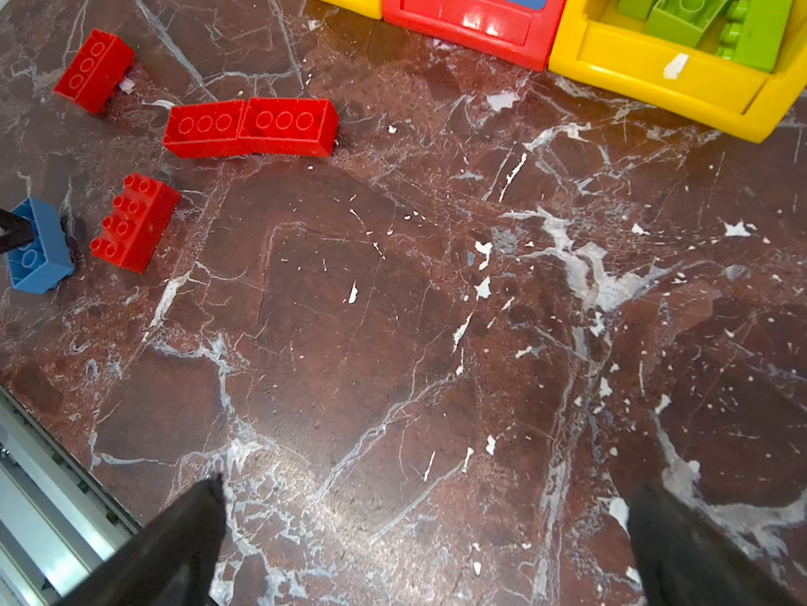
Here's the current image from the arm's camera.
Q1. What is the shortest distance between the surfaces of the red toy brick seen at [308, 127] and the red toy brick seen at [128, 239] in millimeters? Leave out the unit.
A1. 68

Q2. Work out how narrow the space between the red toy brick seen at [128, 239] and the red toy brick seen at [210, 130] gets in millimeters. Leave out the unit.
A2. 24

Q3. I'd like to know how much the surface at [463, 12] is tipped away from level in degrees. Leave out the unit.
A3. 43

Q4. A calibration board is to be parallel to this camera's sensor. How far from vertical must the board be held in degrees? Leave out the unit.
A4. 71

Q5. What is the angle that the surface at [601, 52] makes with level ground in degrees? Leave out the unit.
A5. 45

